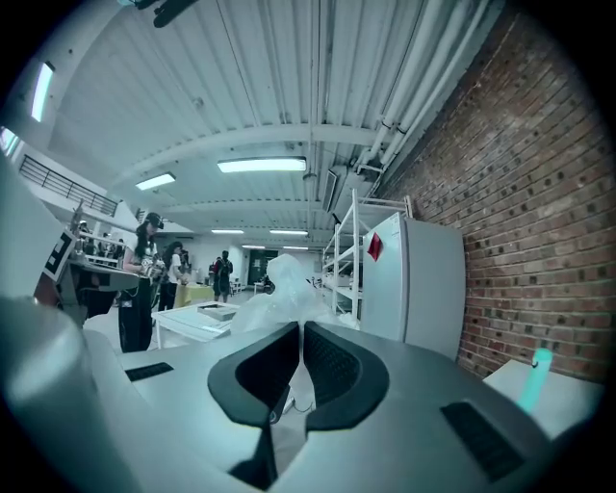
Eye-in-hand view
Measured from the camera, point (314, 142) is 167.4 centimetres away.
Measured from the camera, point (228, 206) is 330.7 centimetres away.
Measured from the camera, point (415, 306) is 60.4 centimetres away.
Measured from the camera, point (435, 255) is 64.6 centimetres away.
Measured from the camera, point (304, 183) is 260.4 centimetres away.
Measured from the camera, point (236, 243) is 408.4 centimetres away.
